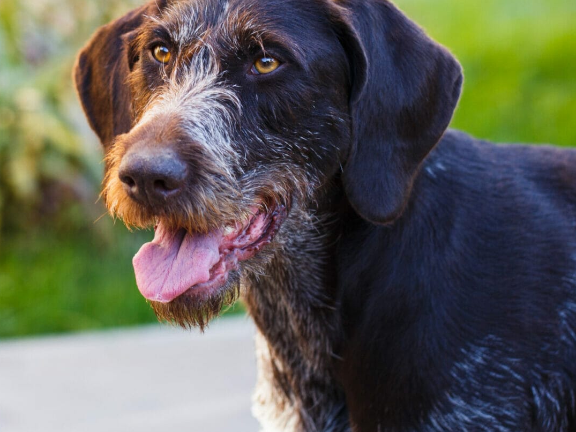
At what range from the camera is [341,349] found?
261cm

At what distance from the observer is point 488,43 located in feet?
27.0

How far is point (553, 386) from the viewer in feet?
8.17

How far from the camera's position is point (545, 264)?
254cm

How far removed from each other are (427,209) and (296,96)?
40 centimetres

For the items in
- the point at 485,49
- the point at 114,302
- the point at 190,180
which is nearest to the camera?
the point at 190,180

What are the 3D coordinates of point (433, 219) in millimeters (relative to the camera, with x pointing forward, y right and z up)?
(2575, 332, -8)

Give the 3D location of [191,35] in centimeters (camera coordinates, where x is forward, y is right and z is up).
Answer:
(261, -22, 42)

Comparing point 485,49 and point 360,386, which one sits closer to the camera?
point 360,386

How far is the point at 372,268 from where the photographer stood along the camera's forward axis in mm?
2582

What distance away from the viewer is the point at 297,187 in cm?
254

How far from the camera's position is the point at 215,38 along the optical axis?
8.38ft

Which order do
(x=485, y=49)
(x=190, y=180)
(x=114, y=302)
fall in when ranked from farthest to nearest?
(x=485, y=49) → (x=114, y=302) → (x=190, y=180)

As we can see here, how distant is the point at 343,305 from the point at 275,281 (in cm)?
20

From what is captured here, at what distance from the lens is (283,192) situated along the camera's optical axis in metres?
2.54

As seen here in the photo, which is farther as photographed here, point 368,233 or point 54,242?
point 54,242

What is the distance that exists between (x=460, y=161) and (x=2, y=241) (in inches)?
148

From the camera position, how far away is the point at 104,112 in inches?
117

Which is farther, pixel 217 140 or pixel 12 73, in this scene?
pixel 12 73

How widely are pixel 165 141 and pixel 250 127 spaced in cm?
21

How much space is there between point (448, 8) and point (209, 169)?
716cm

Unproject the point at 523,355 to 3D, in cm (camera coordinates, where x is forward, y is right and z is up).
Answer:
(248, 52, -31)

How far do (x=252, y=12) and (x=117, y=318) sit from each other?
3202 millimetres
